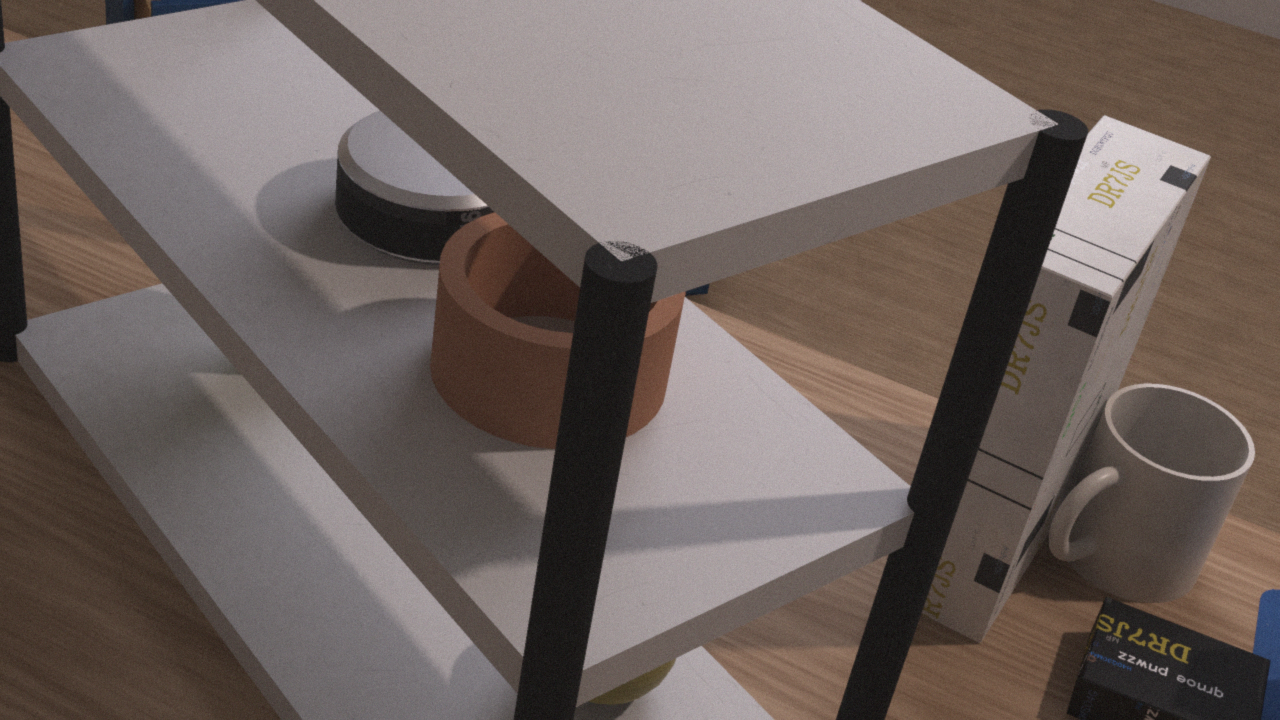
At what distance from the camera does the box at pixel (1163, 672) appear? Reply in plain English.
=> Around 83.1 cm.
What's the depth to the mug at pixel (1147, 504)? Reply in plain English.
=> It's about 87.3 cm away.
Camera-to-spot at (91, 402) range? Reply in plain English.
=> Depth: 88.5 cm.
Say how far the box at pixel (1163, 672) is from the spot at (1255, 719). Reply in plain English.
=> Best guess: 4.6 cm.
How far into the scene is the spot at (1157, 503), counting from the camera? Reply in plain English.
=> 87.0 cm, roughly.
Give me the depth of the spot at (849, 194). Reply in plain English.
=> Maybe 50.6 cm.
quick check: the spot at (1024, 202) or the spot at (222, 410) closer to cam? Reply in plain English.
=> The spot at (1024, 202), I think.
